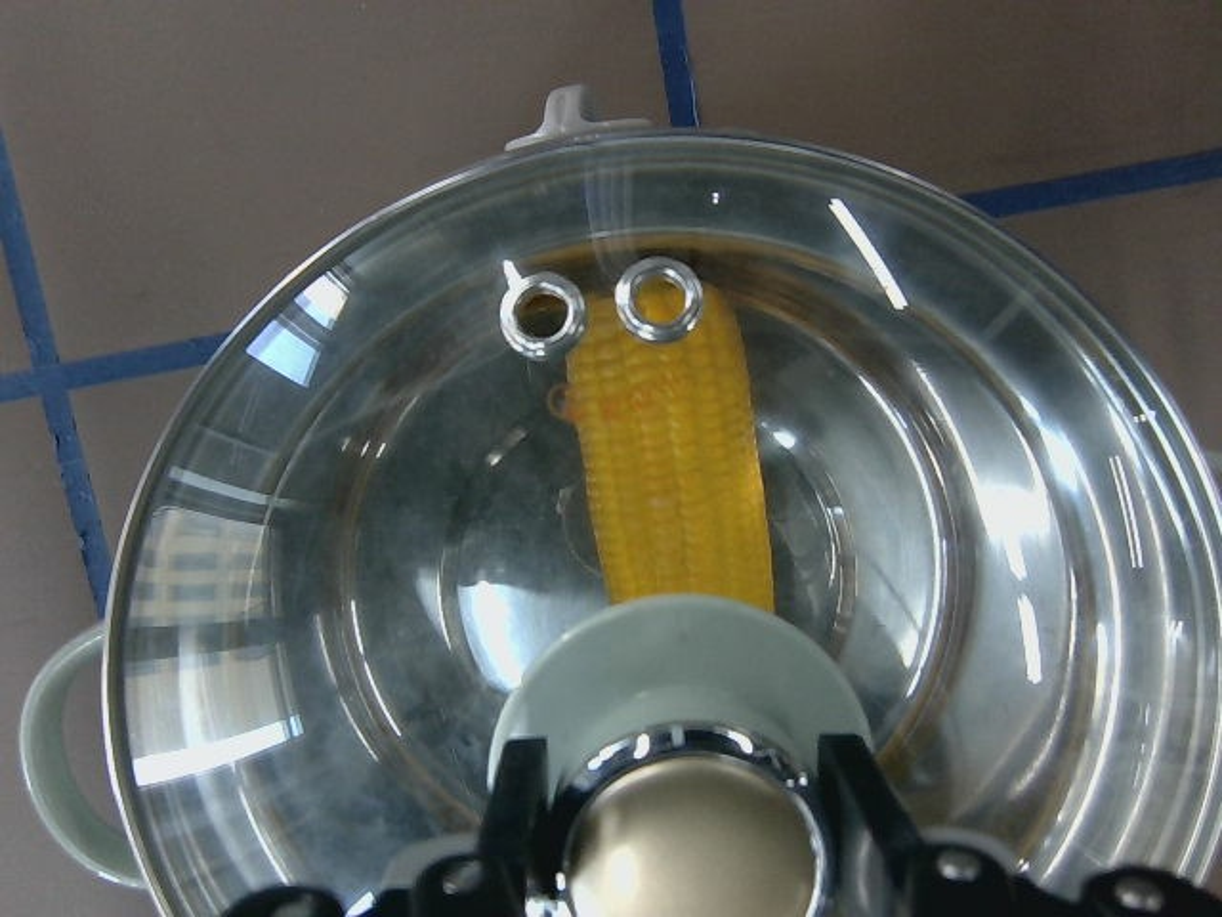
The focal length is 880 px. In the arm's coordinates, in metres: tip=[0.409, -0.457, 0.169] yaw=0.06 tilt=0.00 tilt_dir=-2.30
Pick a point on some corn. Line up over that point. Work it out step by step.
Corn: at (659, 411)
Where the gripper would land: (682, 784)
Offset right in the picture ≈ 0.000 m
Offset up in the picture ≈ 0.064 m
Picture right, in the arm's axes = (cos(yaw), sin(yaw)) = (cos(0.06), sin(0.06)) = (0.998, 0.060)
Picture up, in the arm's axes = (-sin(yaw), cos(yaw)) = (-0.060, 0.998)
Move = offset right × picture right + offset up × picture up = 0.000 × (0.998, 0.060) + 0.064 × (-0.060, 0.998) = (-0.004, 0.064) m
Target = tip + move = (0.409, -0.457) + (-0.004, 0.064) = (0.405, -0.393) m
Distance to move = √((-0.004)² + 0.064²) = 0.064 m
Lined up already (within 0.02 m)? 0.064 ≥ 0.02, so no
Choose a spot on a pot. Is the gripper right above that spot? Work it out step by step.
Pot: at (371, 524)
Where the gripper would land: (682, 784)
Offset right in the picture ≈ -0.078 m
Offset up in the picture ≈ 0.035 m
Picture right, in the arm's axes = (cos(yaw), sin(yaw)) = (cos(0.06), sin(0.06)) = (0.998, 0.060)
Picture up, in the arm's axes = (-sin(yaw), cos(yaw)) = (-0.060, 0.998)
Move = offset right × picture right + offset up × picture up = -0.078 × (0.998, 0.060) + 0.035 × (-0.060, 0.998) = (-0.080, 0.030) m
Target = tip + move = (0.409, -0.457) + (-0.080, 0.030) = (0.329, -0.427) m
Distance to move = √((-0.080)² + 0.030²) = 0.085 m
Lined up (within 0.02 m)? 0.085 ≥ 0.02, so no
